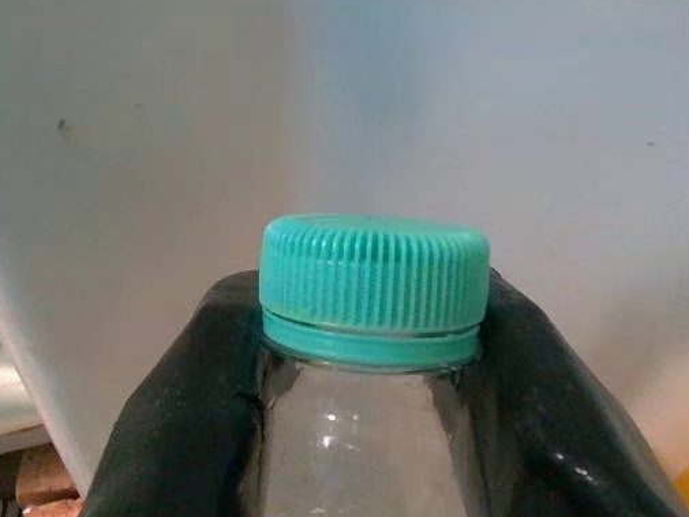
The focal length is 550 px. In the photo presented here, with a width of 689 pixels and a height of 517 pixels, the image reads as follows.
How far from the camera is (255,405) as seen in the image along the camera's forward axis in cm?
6.3

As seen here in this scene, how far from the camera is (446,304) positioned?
6.8 cm

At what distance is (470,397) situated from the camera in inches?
3.01

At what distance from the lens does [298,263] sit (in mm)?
68

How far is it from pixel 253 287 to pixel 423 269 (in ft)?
0.083

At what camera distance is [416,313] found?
0.067m

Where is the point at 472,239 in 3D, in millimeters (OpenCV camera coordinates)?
(16, -2, 72)

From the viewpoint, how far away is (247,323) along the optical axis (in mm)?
72

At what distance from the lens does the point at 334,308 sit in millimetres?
66

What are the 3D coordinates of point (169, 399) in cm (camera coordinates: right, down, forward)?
(-2.0, 1.6, 6.1)

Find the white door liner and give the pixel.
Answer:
(426, 66)

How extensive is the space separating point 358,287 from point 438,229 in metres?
0.015

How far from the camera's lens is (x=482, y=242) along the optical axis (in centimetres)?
7.3

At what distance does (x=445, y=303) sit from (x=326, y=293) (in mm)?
15

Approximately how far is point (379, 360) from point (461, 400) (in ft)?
0.053
